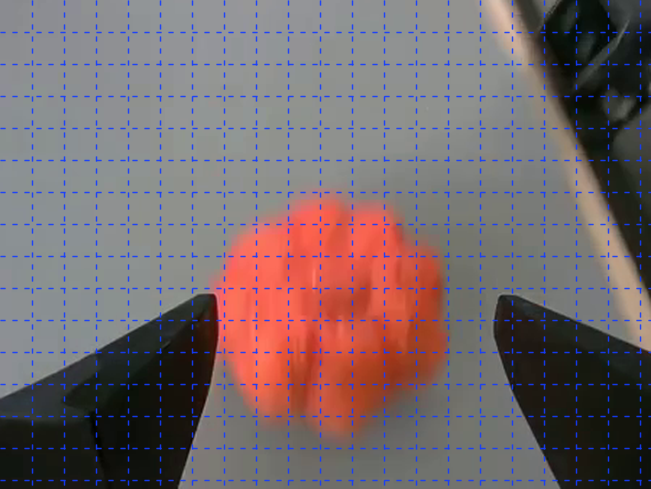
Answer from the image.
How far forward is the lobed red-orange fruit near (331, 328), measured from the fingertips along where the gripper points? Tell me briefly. Approximately 2.1 cm.
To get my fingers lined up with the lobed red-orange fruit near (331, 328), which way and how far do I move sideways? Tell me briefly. For the lobed red-orange fruit near (331, 328): 0.6 cm left.
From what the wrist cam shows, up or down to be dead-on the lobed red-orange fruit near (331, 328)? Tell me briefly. Down, in the image.
